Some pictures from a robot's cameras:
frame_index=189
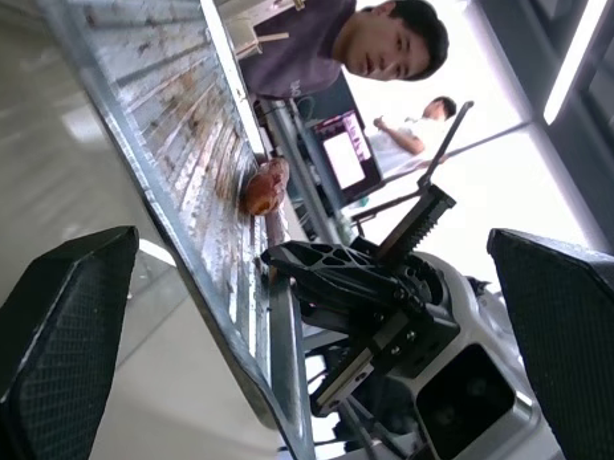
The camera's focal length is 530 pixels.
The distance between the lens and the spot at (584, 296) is 7.6 cm.
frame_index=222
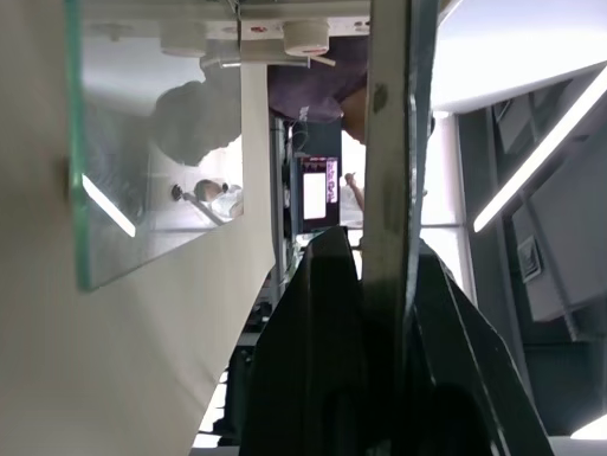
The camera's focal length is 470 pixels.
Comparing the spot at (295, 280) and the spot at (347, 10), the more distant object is the spot at (347, 10).
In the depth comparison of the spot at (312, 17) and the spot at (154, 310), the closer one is the spot at (154, 310).
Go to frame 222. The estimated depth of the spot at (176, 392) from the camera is 28.1 cm.
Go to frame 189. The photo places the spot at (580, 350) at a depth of 7.6 cm.
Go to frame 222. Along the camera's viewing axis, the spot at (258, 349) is 6.4 cm out.
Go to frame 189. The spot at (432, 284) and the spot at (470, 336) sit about 3.1 cm from each other.
